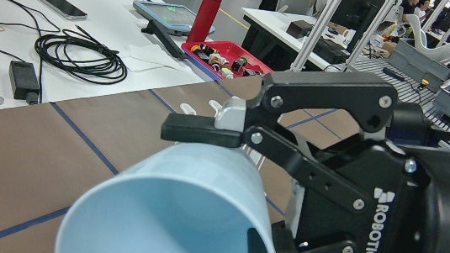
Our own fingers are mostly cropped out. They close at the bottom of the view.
1. Advance the TCP 60 millimeters along its approach direction: would it remain short of the cup at (165, 224)? (yes/no)
No.
2. Operator check: the cup at (165, 224) left or right of TCP?
Left.
